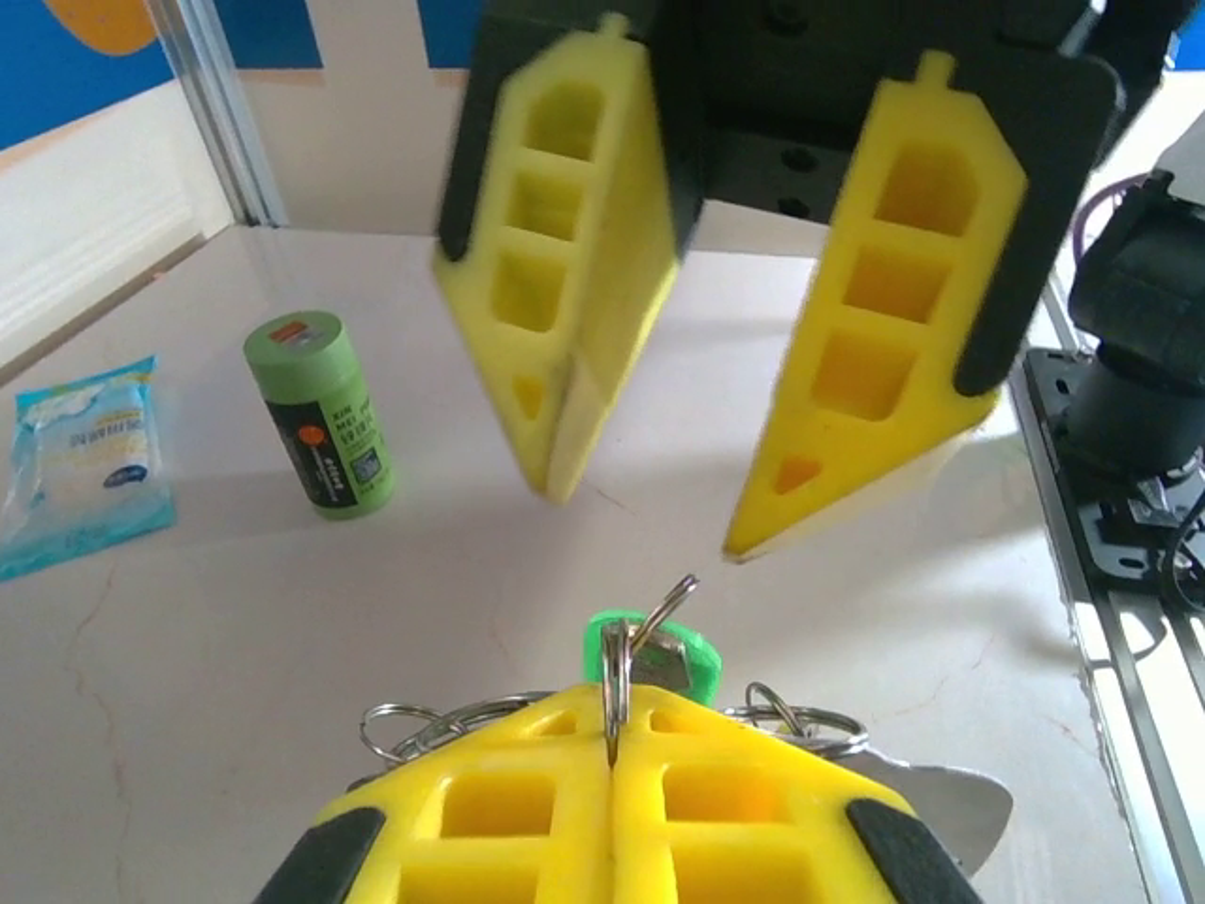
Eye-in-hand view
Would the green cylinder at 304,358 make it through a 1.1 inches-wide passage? no
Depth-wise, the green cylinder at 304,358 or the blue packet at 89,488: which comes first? green cylinder
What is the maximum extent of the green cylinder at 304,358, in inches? 4.5
